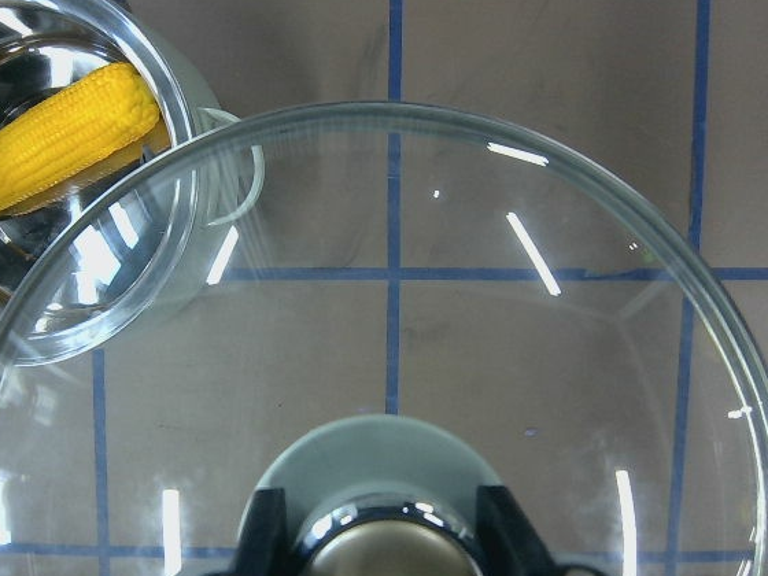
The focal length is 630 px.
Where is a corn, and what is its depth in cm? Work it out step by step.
Pixel: (107, 110)
Edge pixels: (18, 119), (54, 183)
Apparent size = √((54 − 18)² + (183 − 119)²) = 73 px
True size ≈ 4.6 cm
Depth = focal length × true size / apparent size = 630 × 4.6 / 73 = 39.7 cm
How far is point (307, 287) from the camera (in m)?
0.470
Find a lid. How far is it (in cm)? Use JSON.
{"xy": [434, 266], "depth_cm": 48.1}
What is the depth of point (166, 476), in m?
0.476
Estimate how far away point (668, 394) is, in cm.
46.6
